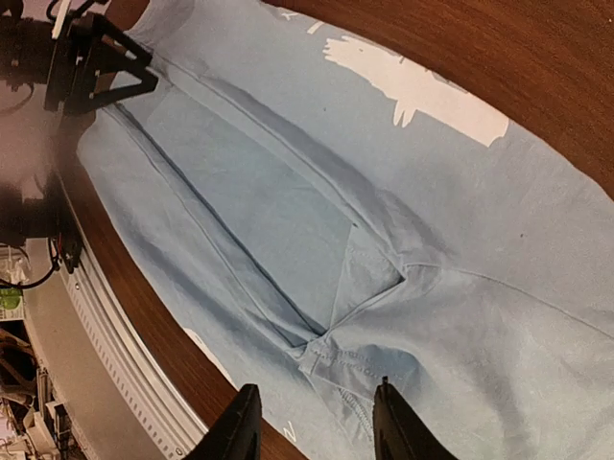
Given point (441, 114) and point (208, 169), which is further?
point (208, 169)

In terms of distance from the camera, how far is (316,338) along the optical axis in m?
0.200

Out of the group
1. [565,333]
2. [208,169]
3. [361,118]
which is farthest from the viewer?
[208,169]

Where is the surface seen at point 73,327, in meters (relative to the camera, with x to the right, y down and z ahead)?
(-0.393, 0.164, 0.420)

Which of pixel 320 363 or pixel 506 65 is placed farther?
pixel 320 363

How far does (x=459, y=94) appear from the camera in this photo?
0.499 ft

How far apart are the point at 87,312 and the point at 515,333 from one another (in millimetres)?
497

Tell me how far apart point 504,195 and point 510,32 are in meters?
0.101

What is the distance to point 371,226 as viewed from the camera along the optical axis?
0.184m

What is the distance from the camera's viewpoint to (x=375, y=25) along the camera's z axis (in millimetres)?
183

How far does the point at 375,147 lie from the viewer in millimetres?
184

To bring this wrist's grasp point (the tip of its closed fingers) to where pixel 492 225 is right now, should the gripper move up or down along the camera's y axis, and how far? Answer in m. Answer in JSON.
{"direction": "up", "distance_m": 0.056}

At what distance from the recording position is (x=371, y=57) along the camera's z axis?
0.175 meters

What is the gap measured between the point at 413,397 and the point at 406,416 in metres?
0.121

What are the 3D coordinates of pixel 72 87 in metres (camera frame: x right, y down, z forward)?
(-0.189, -0.111, 0.192)

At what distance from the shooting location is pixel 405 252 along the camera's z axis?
0.177 metres

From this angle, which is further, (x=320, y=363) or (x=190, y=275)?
(x=190, y=275)

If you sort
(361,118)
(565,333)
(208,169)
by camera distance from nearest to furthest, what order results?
(565,333) < (361,118) < (208,169)

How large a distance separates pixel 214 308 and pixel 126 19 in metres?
0.408

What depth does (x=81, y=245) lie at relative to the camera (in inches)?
15.14

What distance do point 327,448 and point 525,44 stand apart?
29.8 cm

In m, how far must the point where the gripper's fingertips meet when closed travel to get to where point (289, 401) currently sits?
0.138

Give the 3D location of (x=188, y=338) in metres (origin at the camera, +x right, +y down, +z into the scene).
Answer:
(-0.115, 0.103, 0.276)

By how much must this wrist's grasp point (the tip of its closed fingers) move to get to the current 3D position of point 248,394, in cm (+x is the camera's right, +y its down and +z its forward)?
(-2.0, -0.7, -0.8)

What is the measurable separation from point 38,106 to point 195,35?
1.463 ft

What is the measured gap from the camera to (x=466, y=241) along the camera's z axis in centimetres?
16.3

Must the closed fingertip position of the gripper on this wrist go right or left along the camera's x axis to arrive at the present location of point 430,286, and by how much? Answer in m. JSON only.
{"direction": "right", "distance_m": 0.064}
